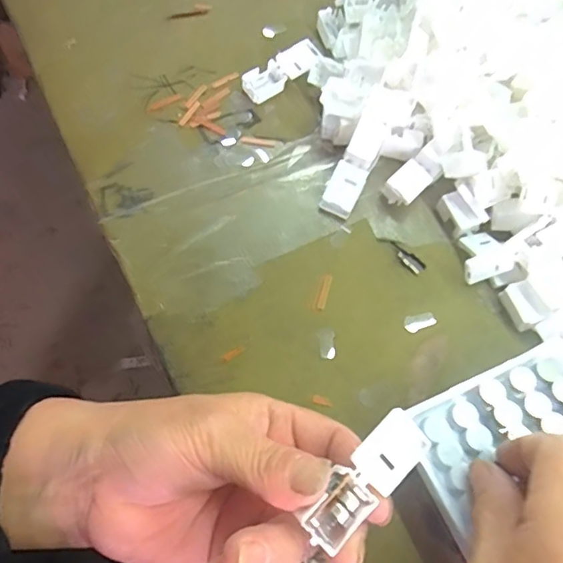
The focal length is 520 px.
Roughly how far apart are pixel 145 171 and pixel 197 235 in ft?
0.180

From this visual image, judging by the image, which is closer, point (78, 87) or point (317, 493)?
point (317, 493)

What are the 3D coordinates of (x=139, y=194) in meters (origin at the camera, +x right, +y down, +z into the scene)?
(-0.086, -0.053, 0.317)

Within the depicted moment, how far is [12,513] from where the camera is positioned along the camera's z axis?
8.74 inches

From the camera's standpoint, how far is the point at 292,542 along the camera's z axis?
0.627 feet

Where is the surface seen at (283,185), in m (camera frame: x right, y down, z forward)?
(0.001, -0.060, 0.328)

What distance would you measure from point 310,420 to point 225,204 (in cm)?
14.6

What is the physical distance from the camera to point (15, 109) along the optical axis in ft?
4.202

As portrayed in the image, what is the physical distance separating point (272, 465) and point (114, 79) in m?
0.282

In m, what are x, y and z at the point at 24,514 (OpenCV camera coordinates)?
(-0.109, 0.098, 0.221)

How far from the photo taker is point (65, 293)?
1.053 m

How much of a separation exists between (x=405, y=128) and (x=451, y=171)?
0.043 m

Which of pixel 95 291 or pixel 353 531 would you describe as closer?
pixel 353 531

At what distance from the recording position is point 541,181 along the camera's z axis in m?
0.298

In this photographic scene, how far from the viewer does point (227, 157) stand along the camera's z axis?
0.331 metres

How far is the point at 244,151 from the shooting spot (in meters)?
0.336

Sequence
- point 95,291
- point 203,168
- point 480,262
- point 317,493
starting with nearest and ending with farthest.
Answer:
point 317,493, point 480,262, point 203,168, point 95,291

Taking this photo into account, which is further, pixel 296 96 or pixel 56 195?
pixel 56 195

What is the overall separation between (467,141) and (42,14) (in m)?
0.303

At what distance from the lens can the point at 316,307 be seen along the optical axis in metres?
0.295

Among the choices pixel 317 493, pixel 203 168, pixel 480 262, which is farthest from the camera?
pixel 203 168

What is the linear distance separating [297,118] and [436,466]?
229 mm

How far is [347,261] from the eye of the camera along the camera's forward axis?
1.011 ft
